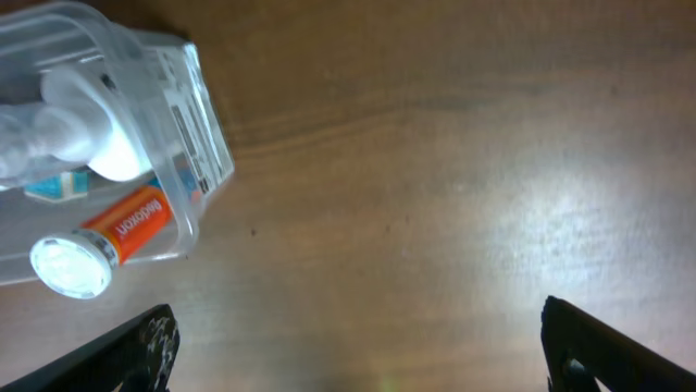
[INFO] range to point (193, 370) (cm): 38.8
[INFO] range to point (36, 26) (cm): 15.8
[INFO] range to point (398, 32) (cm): 23.5
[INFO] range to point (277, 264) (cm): 31.9
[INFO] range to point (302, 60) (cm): 24.8
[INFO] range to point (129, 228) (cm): 18.2
